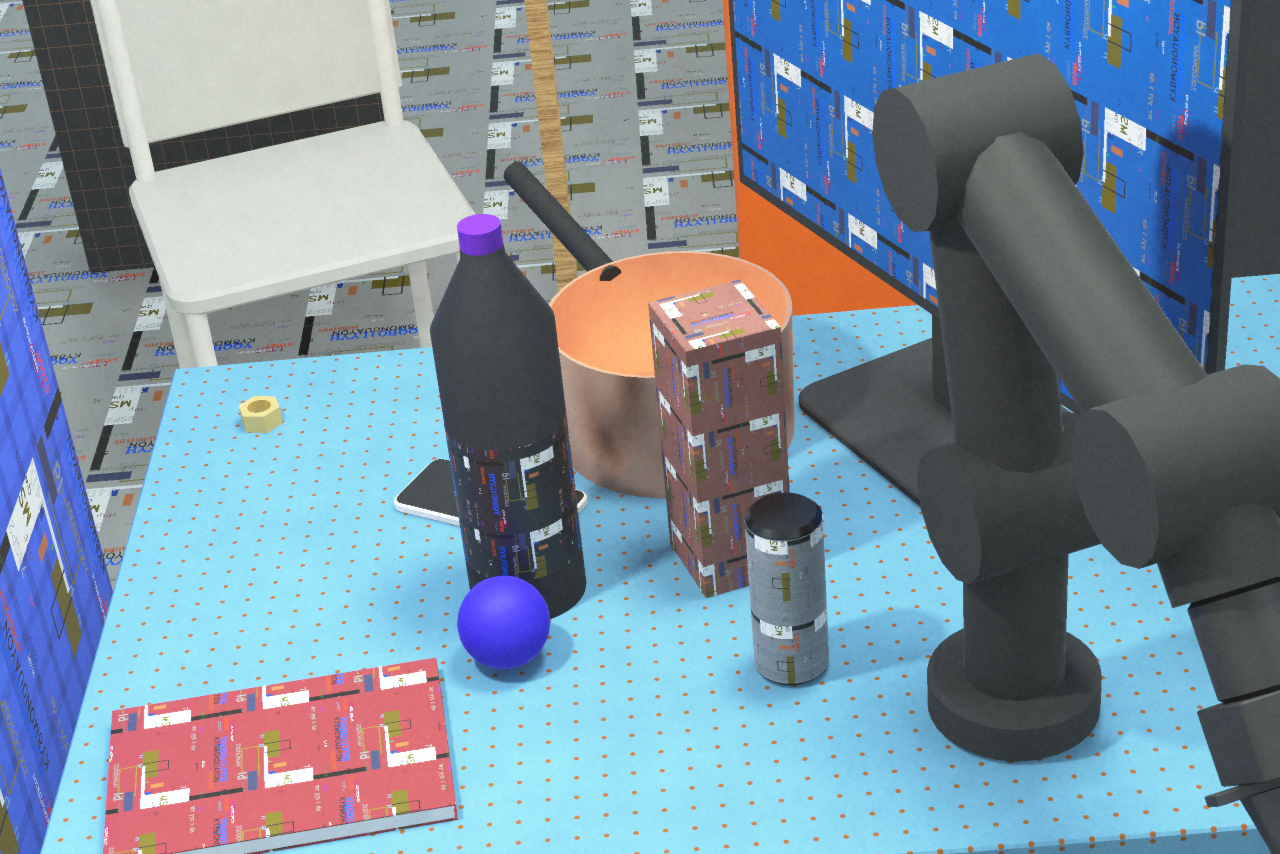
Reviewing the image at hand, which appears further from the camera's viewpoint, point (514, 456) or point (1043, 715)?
point (514, 456)

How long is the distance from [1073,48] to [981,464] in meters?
0.307

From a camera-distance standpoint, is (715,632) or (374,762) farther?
(715,632)

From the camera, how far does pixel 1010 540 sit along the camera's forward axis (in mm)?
1376

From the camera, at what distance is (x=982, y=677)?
147.2 centimetres

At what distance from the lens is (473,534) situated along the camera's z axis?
5.278ft

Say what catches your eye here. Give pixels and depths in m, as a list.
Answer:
- nut [260, 414]: 1.883 m
- book [281, 764]: 1.508 m

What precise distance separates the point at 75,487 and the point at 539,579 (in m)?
0.616

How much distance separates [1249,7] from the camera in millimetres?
1329

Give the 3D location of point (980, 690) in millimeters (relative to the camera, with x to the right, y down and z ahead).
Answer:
(227, 176, 1479)

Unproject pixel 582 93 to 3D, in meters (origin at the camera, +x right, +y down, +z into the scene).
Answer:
(-0.117, -0.677, 4.499)

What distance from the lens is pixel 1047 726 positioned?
1451 millimetres

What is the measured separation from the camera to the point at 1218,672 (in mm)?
1168

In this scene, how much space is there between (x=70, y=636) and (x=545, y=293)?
1916mm

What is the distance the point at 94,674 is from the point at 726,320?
0.534 meters

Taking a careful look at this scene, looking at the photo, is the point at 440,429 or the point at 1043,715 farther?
the point at 440,429

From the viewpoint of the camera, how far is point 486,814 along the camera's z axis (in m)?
1.470

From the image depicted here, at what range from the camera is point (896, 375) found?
1.865 m
